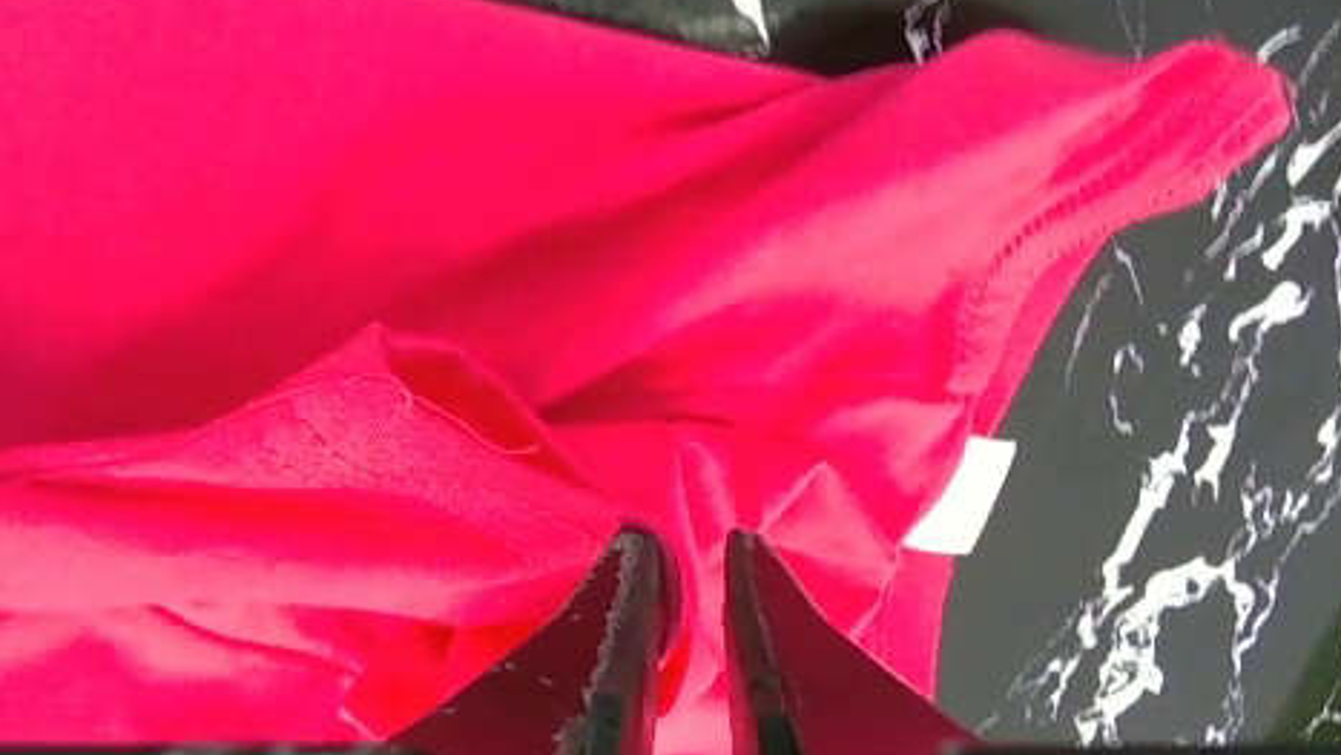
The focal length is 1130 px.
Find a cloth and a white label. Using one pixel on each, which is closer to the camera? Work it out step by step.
Cloth: pixel (251, 308), depth ≈ 17.7 cm
White label: pixel (954, 523), depth ≈ 23.7 cm
Comparison: 17.7 < 23.7
Closer: cloth
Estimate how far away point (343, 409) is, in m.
0.159
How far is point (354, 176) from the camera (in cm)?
17.5
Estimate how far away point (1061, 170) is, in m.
0.185
